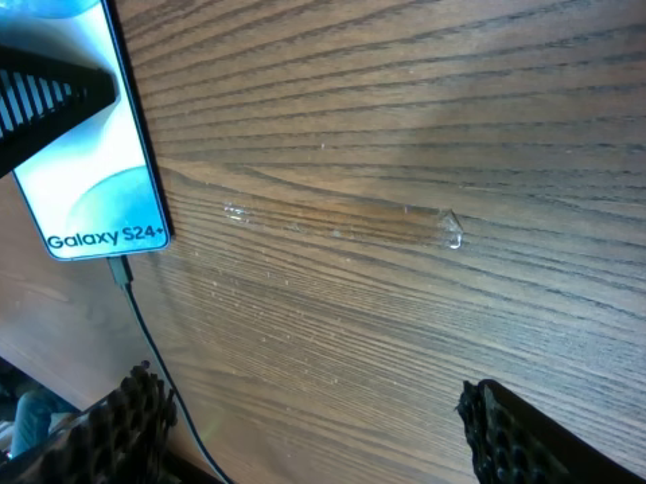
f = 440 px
Input: On which side, left or right, of the fingers is the phone seen at (89, 180)?
Output: left
Input: Tell me how much farther the gripper must advance to line up with the phone seen at (89, 180). (Unit: centimetres)
Output: approx. 18 cm
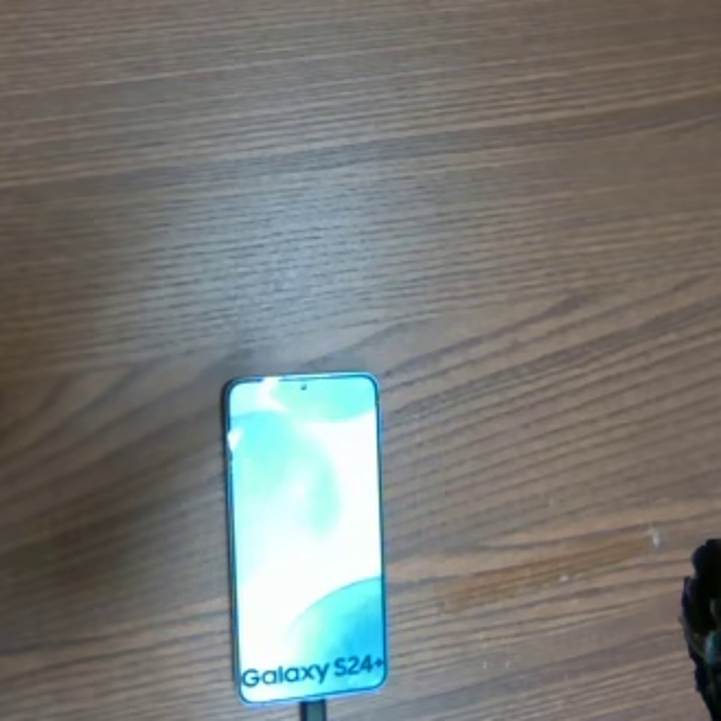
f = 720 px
Input: Tell me how much farther the gripper must advance to line up with the phone seen at (301, 426). (Unit: centimetres)
Output: approx. 22 cm
